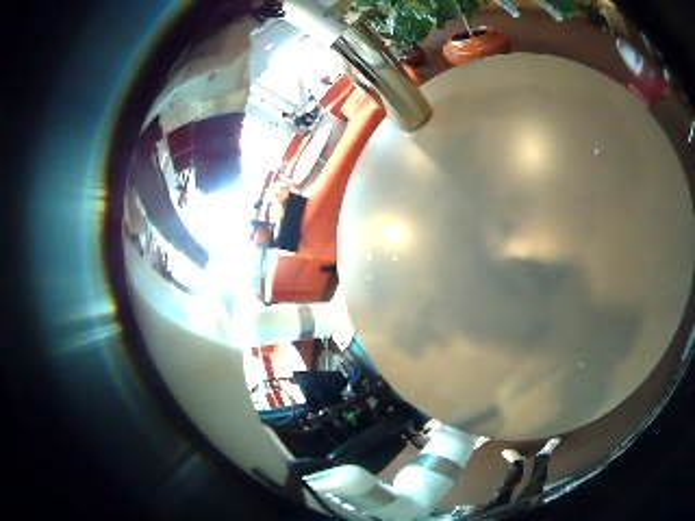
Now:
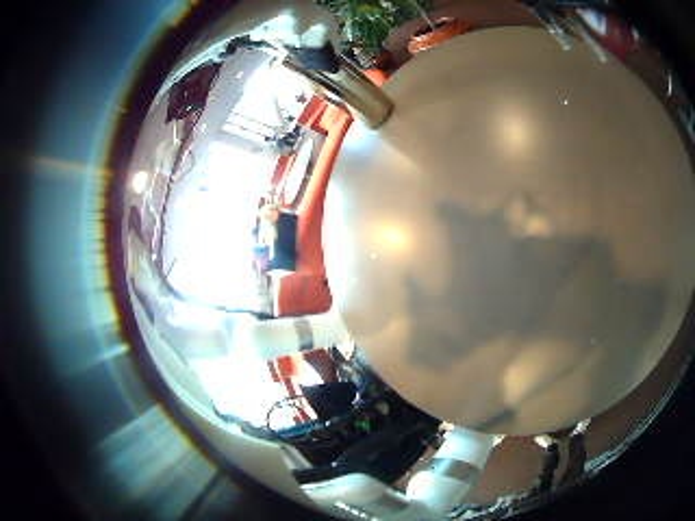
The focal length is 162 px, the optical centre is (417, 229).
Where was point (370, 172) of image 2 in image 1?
[399, 175]
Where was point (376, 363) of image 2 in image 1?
[377, 360]
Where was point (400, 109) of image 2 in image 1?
[438, 117]
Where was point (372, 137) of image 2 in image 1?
[406, 140]
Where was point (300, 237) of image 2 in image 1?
[307, 220]
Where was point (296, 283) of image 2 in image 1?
[294, 265]
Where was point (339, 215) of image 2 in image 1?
[360, 211]
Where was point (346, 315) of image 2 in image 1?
[353, 309]
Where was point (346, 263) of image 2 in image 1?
[361, 259]
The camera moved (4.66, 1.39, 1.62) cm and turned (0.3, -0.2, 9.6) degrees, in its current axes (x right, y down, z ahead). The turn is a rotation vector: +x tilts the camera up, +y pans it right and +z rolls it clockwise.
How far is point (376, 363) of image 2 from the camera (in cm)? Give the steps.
Same point in image 1: (377, 360)
Lens distortion: too large to triangulate
Depth: about 26.1 cm
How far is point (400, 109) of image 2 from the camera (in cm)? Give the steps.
Same point in image 1: (438, 117)
Lens distortion: too large to triangulate
Depth: about 33.4 cm
